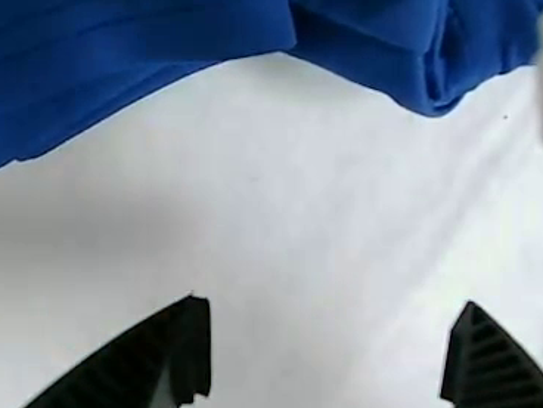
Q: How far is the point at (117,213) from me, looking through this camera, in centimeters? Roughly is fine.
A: 18 centimeters
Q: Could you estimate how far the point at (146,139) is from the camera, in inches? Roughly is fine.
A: 7 inches
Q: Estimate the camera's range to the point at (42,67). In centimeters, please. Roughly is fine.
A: 15 centimeters
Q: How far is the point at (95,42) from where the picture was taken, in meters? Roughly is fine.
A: 0.14 meters
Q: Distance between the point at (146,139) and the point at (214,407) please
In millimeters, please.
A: 88 millimeters
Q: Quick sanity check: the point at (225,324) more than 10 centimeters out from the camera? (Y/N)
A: Y
